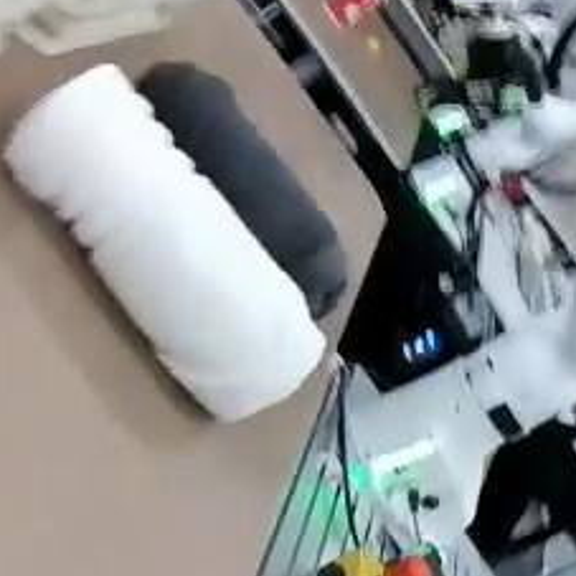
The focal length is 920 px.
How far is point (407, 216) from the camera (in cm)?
205.5
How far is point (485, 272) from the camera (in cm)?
218.5
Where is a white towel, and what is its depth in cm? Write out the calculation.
Location: (194, 280)
Edge pixels: (45, 96), (286, 394)
Size in pixels = √((286 − 45)² + (394 − 96)²) = 383 px
Actual size ≈ 20.8 cm
Distance from the camera = focal length × actual size ÷ size in pixels = 920 × 20.8 ÷ 383 = 50.0 cm
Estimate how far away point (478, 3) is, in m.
1.018
